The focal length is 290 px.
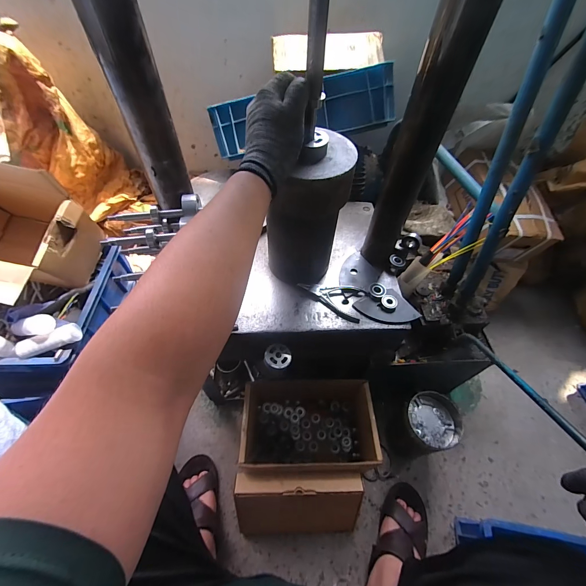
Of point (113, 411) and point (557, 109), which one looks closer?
point (113, 411)

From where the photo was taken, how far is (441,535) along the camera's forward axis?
0.724 m

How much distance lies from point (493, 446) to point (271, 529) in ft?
2.202

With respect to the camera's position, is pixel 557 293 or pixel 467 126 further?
pixel 557 293

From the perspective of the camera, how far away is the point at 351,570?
68.9 cm

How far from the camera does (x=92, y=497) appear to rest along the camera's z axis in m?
0.153

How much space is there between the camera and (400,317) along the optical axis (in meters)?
0.553

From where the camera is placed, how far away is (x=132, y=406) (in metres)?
0.179

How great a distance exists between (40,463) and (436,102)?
0.523 m

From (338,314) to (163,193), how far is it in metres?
0.378

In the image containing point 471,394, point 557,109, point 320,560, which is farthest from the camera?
point 471,394

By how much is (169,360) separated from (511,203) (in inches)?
22.11

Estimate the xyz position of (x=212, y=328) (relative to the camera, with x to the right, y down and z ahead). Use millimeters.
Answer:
(-66, 29, 238)

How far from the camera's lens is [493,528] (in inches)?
24.45

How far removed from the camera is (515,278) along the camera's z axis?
103.1cm

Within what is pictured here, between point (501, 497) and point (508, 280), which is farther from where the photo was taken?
point (508, 280)

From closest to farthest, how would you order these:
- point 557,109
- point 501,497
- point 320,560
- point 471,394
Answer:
point 557,109
point 320,560
point 501,497
point 471,394

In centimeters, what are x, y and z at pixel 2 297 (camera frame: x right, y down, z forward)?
(-60.9, 1.0, 60.7)

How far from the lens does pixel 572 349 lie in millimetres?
1062

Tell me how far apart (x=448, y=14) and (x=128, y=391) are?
484mm

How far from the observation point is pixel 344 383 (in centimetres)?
87.7

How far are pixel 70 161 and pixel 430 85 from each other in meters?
0.964

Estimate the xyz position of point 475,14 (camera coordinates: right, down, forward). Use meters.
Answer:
(0.199, -0.304, 0.316)
